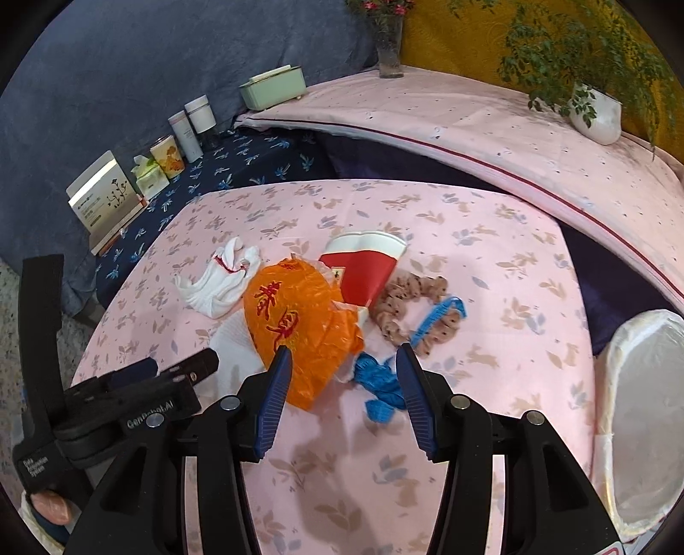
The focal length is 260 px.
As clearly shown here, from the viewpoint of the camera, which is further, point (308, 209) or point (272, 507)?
point (308, 209)

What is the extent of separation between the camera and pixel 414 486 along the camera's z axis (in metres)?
0.140

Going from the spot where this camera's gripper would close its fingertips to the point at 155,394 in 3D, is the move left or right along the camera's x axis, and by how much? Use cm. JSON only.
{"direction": "left", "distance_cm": 9.5}

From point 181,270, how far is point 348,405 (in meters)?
0.308

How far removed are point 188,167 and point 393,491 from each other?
0.928 meters

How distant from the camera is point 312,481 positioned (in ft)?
0.505

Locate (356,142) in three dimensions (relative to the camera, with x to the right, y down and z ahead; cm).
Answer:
(3.5, -38.4, 62.9)

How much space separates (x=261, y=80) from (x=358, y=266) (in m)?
0.740

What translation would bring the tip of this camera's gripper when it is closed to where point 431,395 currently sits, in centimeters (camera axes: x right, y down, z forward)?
(2.9, 0.1, -4.6)

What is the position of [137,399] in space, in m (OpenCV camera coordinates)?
(-0.099, 0.054, 0.089)

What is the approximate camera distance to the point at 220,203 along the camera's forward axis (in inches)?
17.19

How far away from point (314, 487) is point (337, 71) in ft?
4.063

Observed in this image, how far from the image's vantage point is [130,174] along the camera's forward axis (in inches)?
22.96

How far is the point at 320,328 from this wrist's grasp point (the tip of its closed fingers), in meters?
0.042

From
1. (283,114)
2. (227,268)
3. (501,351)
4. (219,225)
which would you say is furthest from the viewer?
(283,114)

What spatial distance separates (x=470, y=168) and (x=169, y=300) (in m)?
0.458

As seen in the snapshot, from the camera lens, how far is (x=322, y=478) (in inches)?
6.10

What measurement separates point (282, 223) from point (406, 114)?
313 mm

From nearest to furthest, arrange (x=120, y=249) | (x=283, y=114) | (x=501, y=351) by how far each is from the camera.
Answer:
(x=501, y=351), (x=120, y=249), (x=283, y=114)

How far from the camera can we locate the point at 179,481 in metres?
0.052

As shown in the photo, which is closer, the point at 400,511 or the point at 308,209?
the point at 400,511

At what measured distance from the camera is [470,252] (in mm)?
254

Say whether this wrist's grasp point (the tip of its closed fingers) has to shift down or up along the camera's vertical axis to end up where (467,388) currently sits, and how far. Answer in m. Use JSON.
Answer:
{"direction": "down", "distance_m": 0.041}

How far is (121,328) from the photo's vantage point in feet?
0.964

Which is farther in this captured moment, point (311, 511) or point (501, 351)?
point (501, 351)

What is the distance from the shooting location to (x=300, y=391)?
6.36 inches

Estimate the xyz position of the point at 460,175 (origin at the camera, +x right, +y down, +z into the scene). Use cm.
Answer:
(17.6, -16.8, 34.8)
